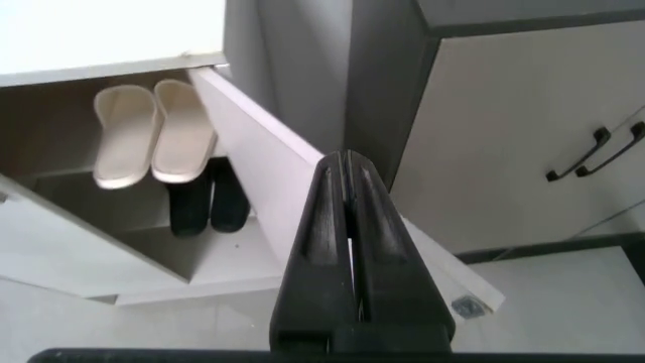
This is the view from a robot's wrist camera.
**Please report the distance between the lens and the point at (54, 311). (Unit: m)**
0.959

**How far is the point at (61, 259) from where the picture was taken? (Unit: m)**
0.629

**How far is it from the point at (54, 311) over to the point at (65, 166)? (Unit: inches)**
27.8

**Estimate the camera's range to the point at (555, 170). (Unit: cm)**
50.8

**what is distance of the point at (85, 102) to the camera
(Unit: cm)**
57.5

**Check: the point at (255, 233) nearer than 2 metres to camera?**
yep

